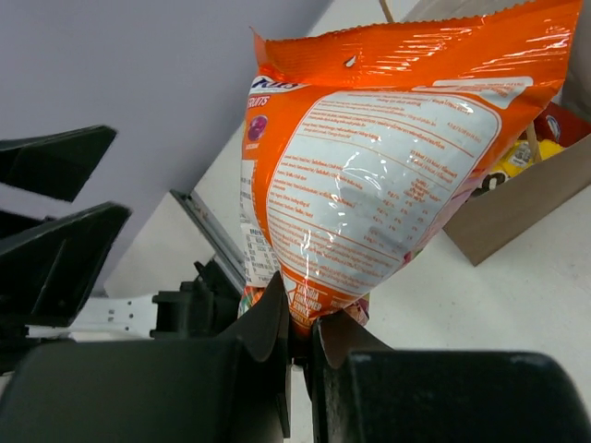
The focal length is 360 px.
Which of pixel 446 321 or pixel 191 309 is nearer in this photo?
pixel 446 321

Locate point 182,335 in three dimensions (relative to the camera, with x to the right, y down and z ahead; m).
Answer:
(-0.160, 0.143, 0.479)

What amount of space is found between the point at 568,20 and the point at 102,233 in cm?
22.5

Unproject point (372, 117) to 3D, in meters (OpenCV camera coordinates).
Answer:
(0.020, -0.031, 0.103)

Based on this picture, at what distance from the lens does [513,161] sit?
11.29 inches

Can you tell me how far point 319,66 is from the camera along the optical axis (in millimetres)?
136

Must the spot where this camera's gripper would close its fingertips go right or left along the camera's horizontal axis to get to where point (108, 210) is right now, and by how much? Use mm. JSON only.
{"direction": "left", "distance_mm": 108}

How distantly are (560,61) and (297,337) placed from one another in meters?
0.103

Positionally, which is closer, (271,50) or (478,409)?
(478,409)

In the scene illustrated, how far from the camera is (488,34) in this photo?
0.354 feet

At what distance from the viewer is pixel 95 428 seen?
0.096 feet

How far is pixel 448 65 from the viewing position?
0.112 metres

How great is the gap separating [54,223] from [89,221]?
1.9 centimetres

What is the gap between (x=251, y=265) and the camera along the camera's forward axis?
15.3cm

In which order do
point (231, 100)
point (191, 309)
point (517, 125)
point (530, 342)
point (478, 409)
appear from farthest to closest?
point (231, 100) → point (191, 309) → point (530, 342) → point (517, 125) → point (478, 409)

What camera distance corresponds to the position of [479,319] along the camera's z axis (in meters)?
0.436

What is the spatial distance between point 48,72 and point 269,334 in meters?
0.575

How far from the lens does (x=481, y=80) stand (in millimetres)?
103

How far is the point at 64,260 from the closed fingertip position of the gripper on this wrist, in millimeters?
142

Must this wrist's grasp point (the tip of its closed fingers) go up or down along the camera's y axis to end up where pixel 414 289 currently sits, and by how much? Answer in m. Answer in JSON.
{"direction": "down", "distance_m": 0.064}

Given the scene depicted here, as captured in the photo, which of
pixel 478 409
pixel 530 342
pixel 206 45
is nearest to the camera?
pixel 478 409

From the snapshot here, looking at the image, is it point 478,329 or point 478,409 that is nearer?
point 478,409

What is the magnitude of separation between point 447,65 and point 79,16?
53.8 cm

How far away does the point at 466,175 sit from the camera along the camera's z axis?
3.90 inches

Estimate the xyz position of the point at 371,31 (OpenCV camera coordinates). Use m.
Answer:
(0.024, -0.068, 0.126)

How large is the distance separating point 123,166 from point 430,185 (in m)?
0.660

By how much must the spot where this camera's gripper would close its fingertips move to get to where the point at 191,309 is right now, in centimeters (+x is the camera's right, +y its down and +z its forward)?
(-15.1, 9.5, 34.5)
